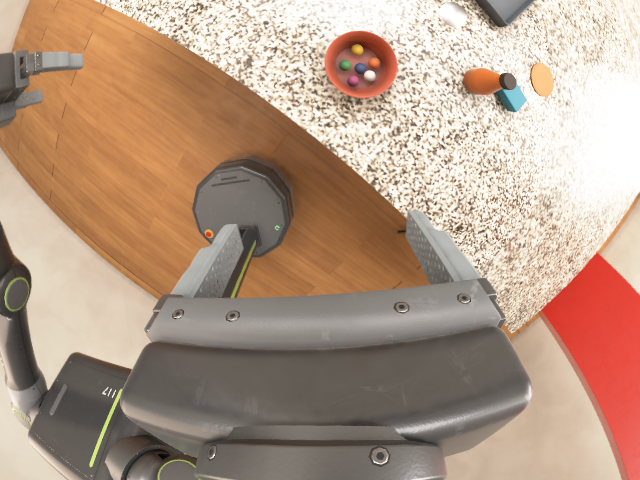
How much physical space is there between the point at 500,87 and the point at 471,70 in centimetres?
7.8

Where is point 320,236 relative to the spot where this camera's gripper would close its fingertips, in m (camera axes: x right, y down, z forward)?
(0.001, -0.015, 1.381)

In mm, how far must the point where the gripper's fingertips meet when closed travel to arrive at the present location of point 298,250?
1443

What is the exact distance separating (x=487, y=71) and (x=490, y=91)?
36 mm

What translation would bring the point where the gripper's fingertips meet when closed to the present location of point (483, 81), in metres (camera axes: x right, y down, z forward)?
(0.271, -0.258, 0.140)

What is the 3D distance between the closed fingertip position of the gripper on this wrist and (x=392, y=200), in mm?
361

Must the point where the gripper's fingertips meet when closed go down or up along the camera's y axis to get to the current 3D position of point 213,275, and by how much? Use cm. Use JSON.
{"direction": "down", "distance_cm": 2.5}

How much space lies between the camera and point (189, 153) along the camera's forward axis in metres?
1.273

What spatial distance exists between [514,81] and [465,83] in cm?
11.1

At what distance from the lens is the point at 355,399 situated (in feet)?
0.152

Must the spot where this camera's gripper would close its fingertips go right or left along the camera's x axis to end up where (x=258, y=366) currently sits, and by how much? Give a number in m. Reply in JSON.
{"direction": "left", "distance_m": 0.017}

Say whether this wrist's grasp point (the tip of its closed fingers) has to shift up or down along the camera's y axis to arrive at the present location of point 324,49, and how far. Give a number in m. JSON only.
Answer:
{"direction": "up", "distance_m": 0.316}

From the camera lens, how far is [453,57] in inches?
13.21

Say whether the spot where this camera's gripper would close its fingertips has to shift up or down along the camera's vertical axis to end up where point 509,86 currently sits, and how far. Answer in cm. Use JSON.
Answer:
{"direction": "up", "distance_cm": 22.8}

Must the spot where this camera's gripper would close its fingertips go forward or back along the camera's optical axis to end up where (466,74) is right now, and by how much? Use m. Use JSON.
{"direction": "forward", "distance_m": 0.177}

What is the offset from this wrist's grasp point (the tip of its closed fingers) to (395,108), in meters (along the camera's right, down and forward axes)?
(0.133, -0.227, 0.233)

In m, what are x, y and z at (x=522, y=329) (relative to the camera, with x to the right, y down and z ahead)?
(2.317, 1.024, 2.131)

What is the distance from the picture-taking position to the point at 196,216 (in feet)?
3.912

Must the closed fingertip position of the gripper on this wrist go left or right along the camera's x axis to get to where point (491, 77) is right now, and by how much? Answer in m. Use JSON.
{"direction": "right", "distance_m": 0.276}

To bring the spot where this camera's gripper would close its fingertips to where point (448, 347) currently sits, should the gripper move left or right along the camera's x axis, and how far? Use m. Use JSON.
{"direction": "right", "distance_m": 0.030}
